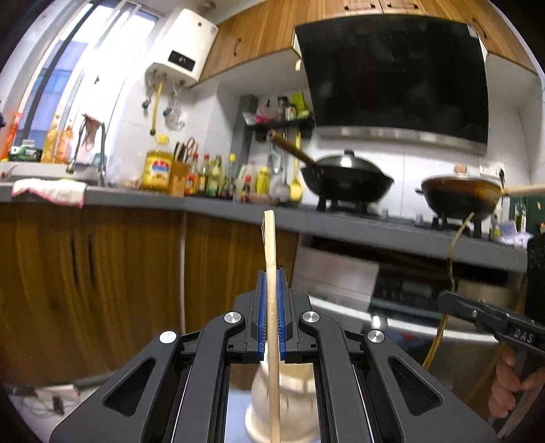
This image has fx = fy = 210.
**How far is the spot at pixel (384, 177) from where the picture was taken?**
~60.6 cm.

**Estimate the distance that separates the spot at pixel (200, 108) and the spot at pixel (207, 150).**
~33.4 cm.

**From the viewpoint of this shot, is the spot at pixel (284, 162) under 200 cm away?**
Yes.

